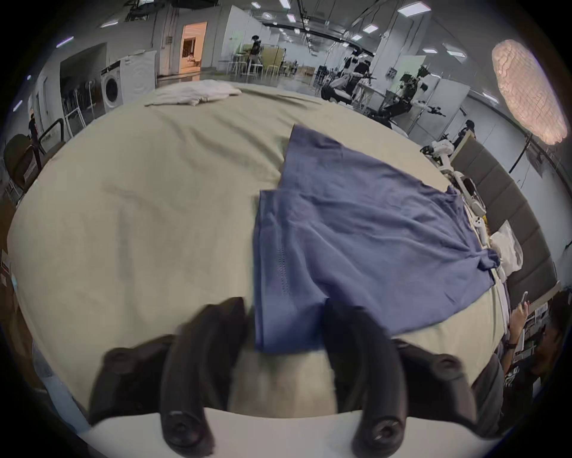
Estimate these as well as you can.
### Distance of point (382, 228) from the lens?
19.7 centimetres

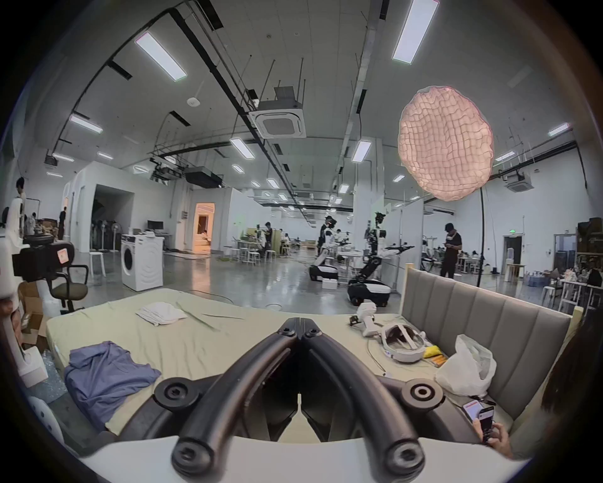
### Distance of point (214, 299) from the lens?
241.8 centimetres

